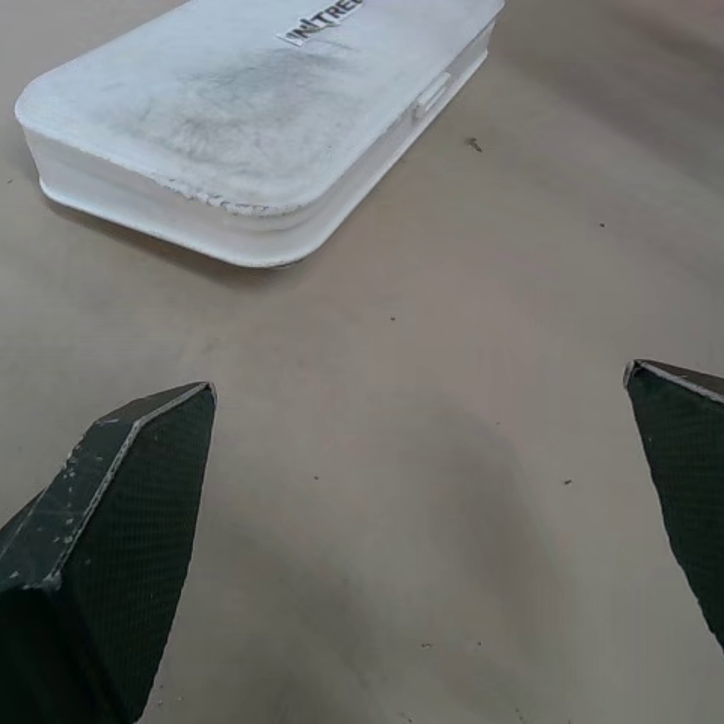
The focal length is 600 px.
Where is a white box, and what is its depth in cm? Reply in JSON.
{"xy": [264, 122], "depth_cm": 15.5}
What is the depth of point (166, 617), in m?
0.07
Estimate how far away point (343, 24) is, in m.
0.20
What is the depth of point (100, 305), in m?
0.14
